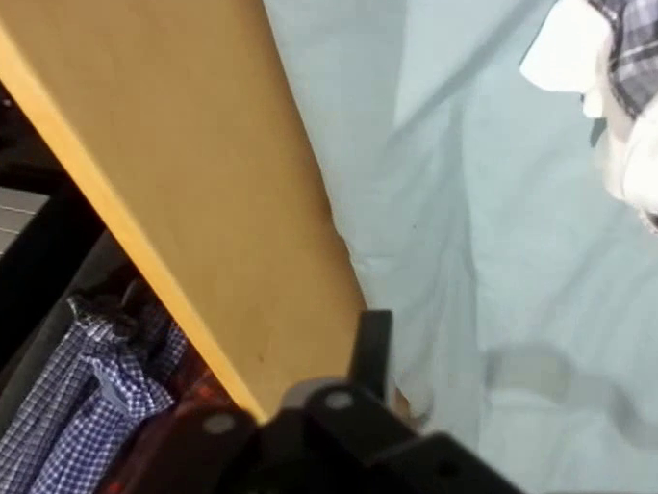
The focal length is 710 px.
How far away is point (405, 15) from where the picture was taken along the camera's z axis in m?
0.367

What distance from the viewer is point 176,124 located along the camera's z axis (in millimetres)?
354

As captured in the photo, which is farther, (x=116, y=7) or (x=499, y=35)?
(x=499, y=35)

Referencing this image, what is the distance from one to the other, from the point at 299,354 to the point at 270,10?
24.7 cm

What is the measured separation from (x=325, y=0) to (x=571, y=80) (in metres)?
0.132

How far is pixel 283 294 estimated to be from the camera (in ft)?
1.576

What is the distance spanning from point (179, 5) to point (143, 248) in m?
0.113

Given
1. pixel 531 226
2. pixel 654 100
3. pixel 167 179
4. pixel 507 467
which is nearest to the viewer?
pixel 654 100

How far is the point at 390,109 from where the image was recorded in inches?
15.90

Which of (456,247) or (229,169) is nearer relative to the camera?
(229,169)

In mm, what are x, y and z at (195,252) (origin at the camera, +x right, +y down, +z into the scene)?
(-68, 3, 382)

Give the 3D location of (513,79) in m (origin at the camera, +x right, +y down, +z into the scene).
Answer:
(0.101, -0.092, 0.380)

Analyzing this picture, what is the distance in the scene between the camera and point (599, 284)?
49.4 centimetres

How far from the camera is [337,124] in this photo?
0.411 metres

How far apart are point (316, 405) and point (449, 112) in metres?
0.316

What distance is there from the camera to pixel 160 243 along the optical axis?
1.164ft

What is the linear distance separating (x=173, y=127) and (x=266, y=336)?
165 mm

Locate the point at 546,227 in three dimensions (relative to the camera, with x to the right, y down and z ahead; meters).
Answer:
(0.148, -0.013, 0.466)

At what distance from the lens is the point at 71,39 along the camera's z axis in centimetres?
28.9

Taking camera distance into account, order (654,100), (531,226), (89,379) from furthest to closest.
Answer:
(89,379), (531,226), (654,100)

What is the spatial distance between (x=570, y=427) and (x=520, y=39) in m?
0.446

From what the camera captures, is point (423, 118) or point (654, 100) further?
point (423, 118)

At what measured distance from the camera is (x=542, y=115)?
1.285 feet
